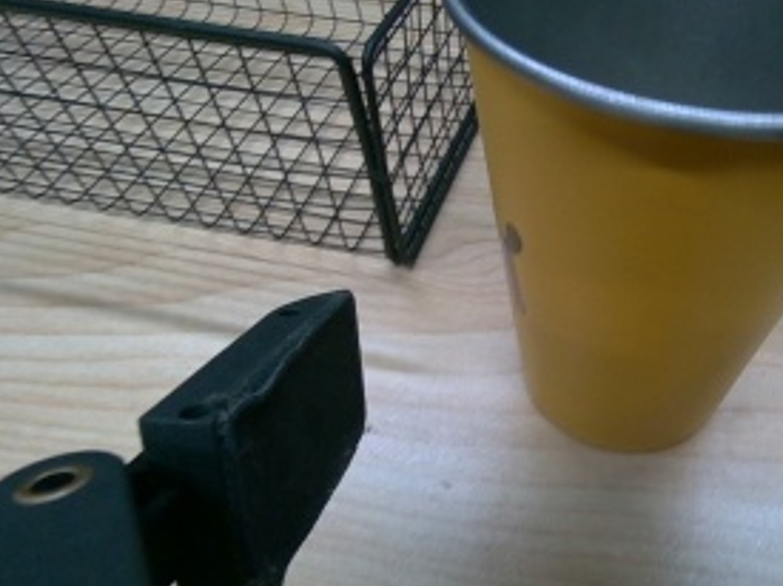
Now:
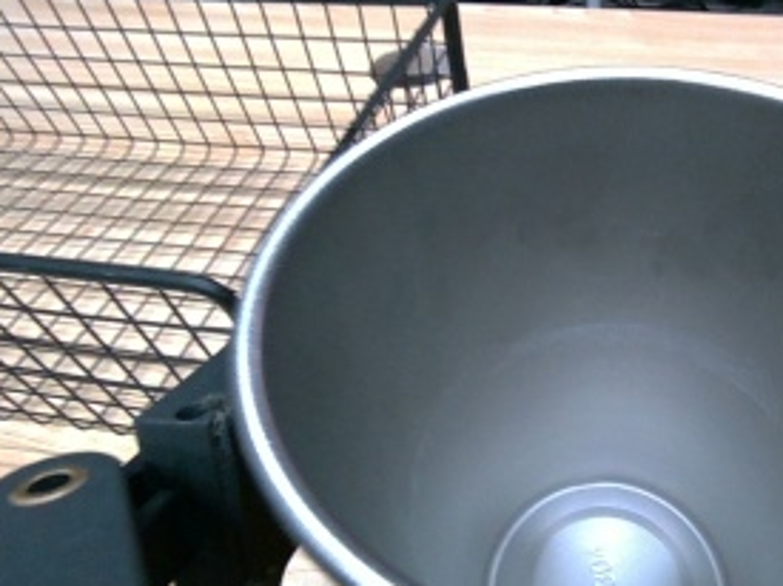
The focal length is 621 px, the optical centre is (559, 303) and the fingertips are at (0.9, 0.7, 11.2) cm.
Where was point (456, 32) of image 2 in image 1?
out of view
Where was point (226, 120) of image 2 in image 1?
out of view
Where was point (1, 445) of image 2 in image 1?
[98, 231]
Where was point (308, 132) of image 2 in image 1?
[356, 2]
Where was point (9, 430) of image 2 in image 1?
[105, 220]
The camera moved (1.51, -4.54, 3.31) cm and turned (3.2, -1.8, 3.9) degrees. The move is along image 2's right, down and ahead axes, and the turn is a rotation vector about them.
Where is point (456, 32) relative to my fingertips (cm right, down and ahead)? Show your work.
Same point in image 1: out of view, so can't triangulate
Depth ≈ 22.2 cm
Right of the camera = (x − centre x) × depth / focal length = (456 − 559) × 22.2 / 621 = -3.7 cm
Down from the camera = (y − centre y) × depth / focal length = (32 − 303) × 22.2 / 621 = -9.7 cm
Offset = (right, down, depth) − fingertips = (-3.7, -9.7, 22.2) − (0.9, 0.7, 11.2) = (-4.6, -10.4, 11.0) cm
Between the fingers? no
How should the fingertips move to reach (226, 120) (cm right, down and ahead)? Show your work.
Same point in image 1: out of view, so can't triangulate
Depth ≈ 29.2 cm
Right of the camera ≈ -15.8 cm
Down from the camera ≈ -8.7 cm
Offset = (right, down, depth) − fingertips = (-15.8, -8.7, 29.2) − (0.9, 0.7, 11.2) = (-16.7, -9.4, 18.0) cm
Between the fingers? no
